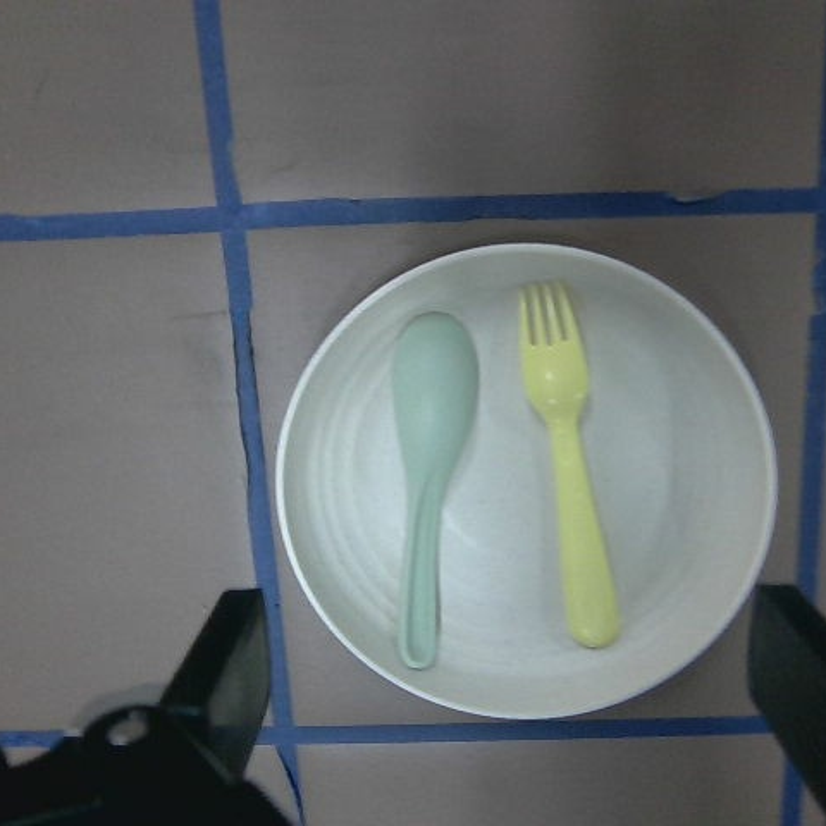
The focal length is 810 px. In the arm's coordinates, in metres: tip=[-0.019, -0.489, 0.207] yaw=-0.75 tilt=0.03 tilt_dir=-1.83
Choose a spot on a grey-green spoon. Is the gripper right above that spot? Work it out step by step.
Grey-green spoon: pixel (432, 357)
Where the gripper would land: (481, 402)
Offset right in the picture ≈ -0.019 m
Offset up in the picture ≈ 0.020 m
Picture right, in the arm's axes = (cos(yaw), sin(yaw)) = (cos(-0.75), sin(-0.75)) = (0.732, -0.682)
Picture up, in the arm's axes = (-sin(yaw), cos(yaw)) = (0.682, 0.732)
Move = offset right × picture right + offset up × picture up = -0.019 × (0.732, -0.682) + 0.020 × (0.682, 0.732) = (0.000, 0.028) m
Goal = tip + move = (-0.019, -0.489) + (0.000, 0.028) = (-0.019, -0.461) m
Length of the move = √(0.000² + 0.028²) = 0.028 m
Lined up (within 0.02 m)? 0.028 ≥ 0.02, so no
